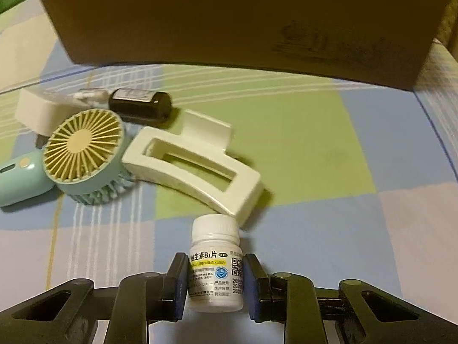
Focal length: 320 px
[request] Applying a synthetic depth-of-field filter focused right near the lens, which would lose less detail, the small white pill bottle at (214,281) or the small dark bottle at (141,106)?
[reply] The small white pill bottle
[request] A laser rangefinder at the camera fires one pulse that strikes both the small dark bottle at (141,106) and the small white pill bottle at (214,281). Does the reflection off the small dark bottle at (141,106) come back earlier?
[reply] No
[request] If a robot sorting these two by position mixed up its rule and ordered them left-to-right instead of right-to-left, which comes first, the small white pill bottle at (214,281) or the small dark bottle at (141,106)?
[reply] The small dark bottle
[request] Should the camera swing right or left to bring the small dark bottle at (141,106) toward the centre of the view?
[reply] Left
